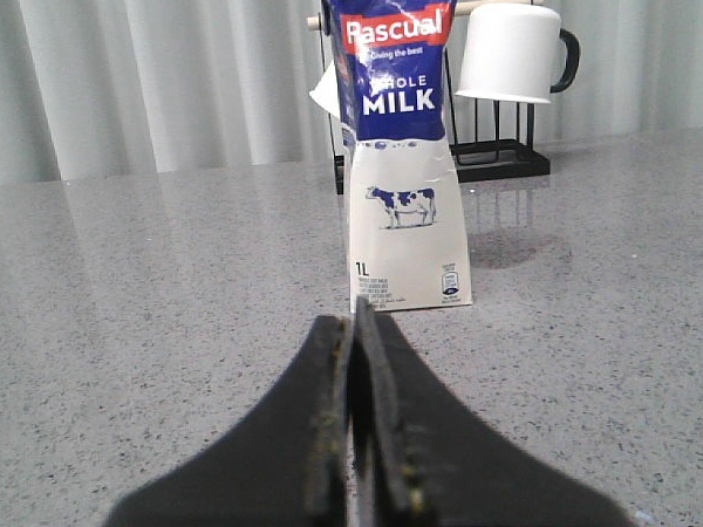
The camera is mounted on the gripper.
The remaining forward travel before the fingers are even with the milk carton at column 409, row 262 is two hundred eleven millimetres.
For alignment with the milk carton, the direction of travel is right.
